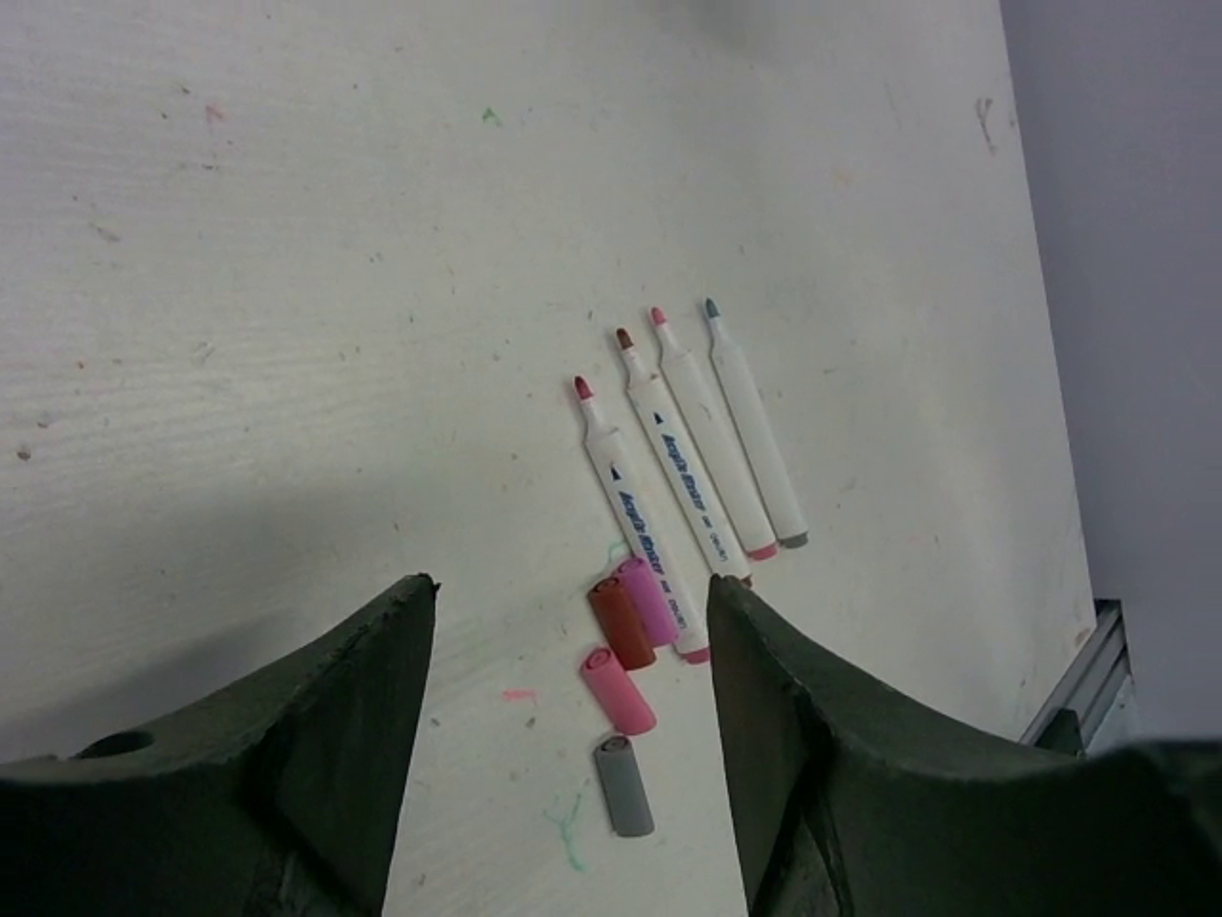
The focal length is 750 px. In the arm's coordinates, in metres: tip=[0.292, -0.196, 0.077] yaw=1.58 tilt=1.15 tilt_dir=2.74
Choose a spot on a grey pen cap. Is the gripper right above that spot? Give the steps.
Grey pen cap: at (613, 755)
Where the gripper would land: (410, 584)
Offset right in the picture ≈ 0.072 m
Offset up in the picture ≈ -0.054 m
Picture right, in the arm's axes = (cos(yaw), sin(yaw)) = (cos(1.58), sin(1.58)) = (-0.009, 1.000)
Picture up, in the arm's axes = (-sin(yaw), cos(yaw)) = (-1.000, -0.009)
Move = offset right * picture right + offset up * picture up = 0.072 * (-0.009, 1.000) + (-0.054) * (-1.000, -0.009) = (0.053, 0.072) m
Goal = tip + move = (0.292, -0.196) + (0.053, 0.072) = (0.345, -0.124) m
Distance to move = sqrt(0.053^2 + 0.072^2) = 0.089 m
Lined up (within 0.02 m)? 0.089 >= 0.02, so no
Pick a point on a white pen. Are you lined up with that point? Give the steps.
White pen: at (732, 367)
Where the gripper would land: (410, 584)
Offset right in the picture ≈ 0.132 m
Offset up in the picture ≈ 0.086 m
Picture right, in the arm's axes = (cos(yaw), sin(yaw)) = (cos(1.58), sin(1.58)) = (-0.009, 1.000)
Picture up, in the arm's axes = (-sin(yaw), cos(yaw)) = (-1.000, -0.009)
Move = offset right * picture right + offset up * picture up = 0.132 * (-0.009, 1.000) + 0.086 * (-1.000, -0.009) = (-0.087, 0.131) m
Goal = tip + move = (0.292, -0.196) + (-0.087, 0.131) = (0.205, -0.065) m
Distance to move = sqrt((-0.087)^2 + 0.131^2) = 0.157 m
Lined up (within 0.02 m)? 0.157 >= 0.02, so no
